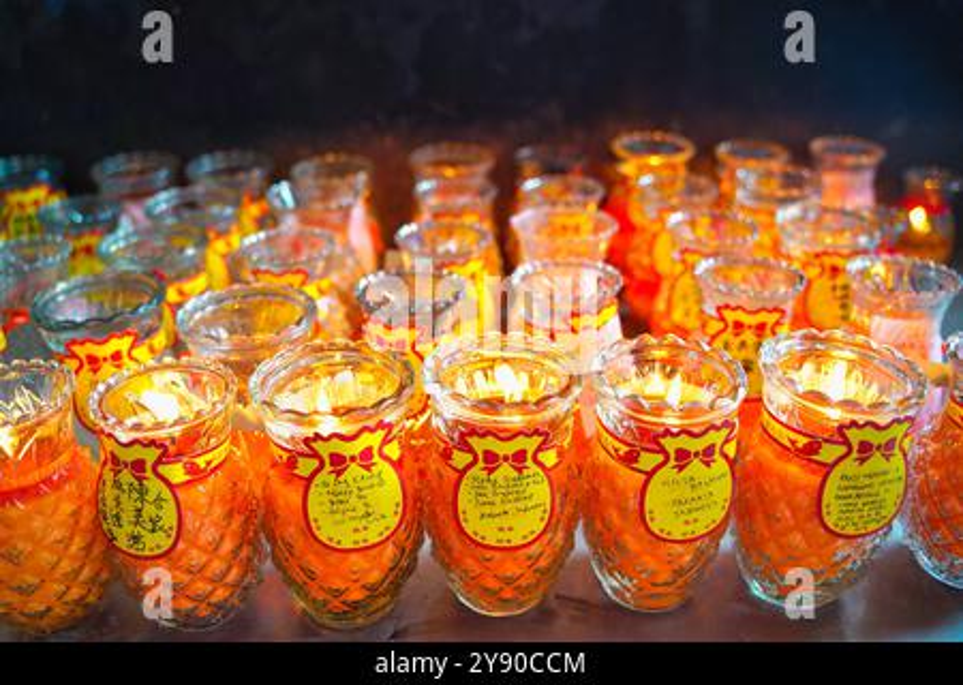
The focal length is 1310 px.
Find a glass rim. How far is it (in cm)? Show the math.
Pixel: (155, 424)
Edge pixels: (90, 412), (236, 379)
Apparent size = sqrt((236 - 90)^2 + (412 - 379)^2) = 150 px
True size ≈ 6.8 cm
Distance from the camera = focal length * true size / apparent size = 1310 * 6.8 / 150 = 59.4 cm
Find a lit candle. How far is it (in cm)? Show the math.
Pixel: (660, 467)
Edge pixels: (645, 609), (675, 337)
Apparent size = sqrt((675 - 645)^2 + (609 - 337)^2) = 274 px
True size ≈ 12.8 cm
Distance from the camera = focal length * true size / apparent size = 1310 * 12.8 / 274 = 61.2 cm
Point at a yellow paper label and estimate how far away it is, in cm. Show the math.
Pixel: (854, 472)
Edge pixels: (765, 412), (899, 506)
Apparent size = sqrt((899 - 765)^2 + (506 - 412)^2) = 164 px
True size ≈ 7.6 cm
Distance from the camera = focal length * true size / apparent size = 1310 * 7.6 / 164 = 60.7 cm
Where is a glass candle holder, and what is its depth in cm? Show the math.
Pixel: (341, 478)
Edge pixels: (328, 343), (352, 626)
Apparent size = sqrt((352 - 328)^2 + (626 - 343)^2) = 284 px
True size ≈ 13.3 cm
Distance from the camera = focal length * true size / apparent size = 1310 * 13.3 / 284 = 61.3 cm
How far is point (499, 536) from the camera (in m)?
0.612
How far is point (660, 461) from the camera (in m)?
0.596
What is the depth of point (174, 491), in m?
0.602
